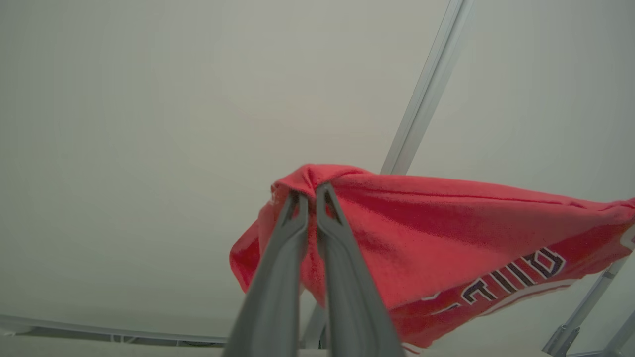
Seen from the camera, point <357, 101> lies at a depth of 0.497 m.
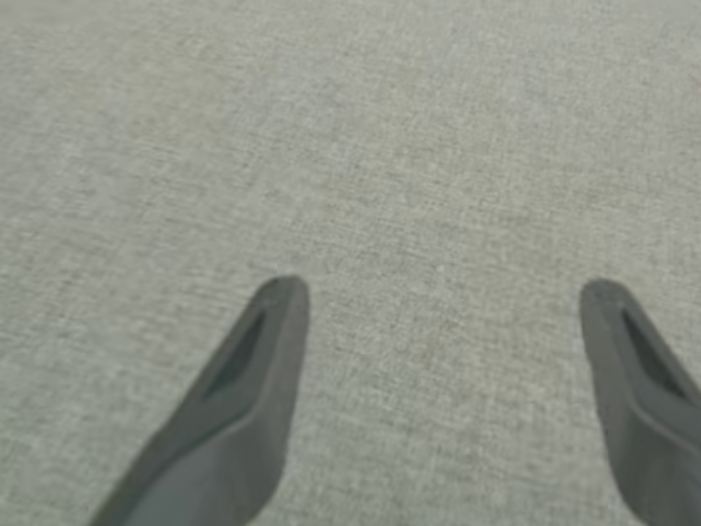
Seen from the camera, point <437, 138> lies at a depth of 0.214 m.
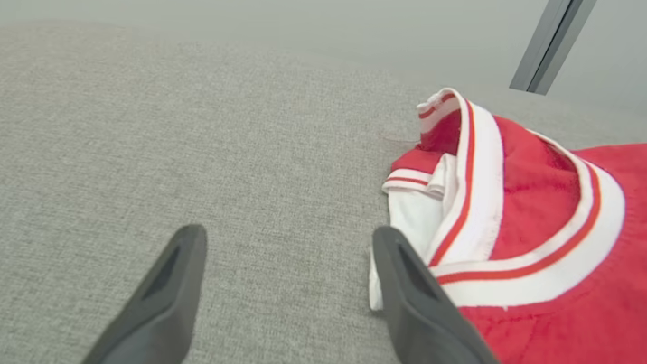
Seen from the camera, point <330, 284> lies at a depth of 0.186 m.
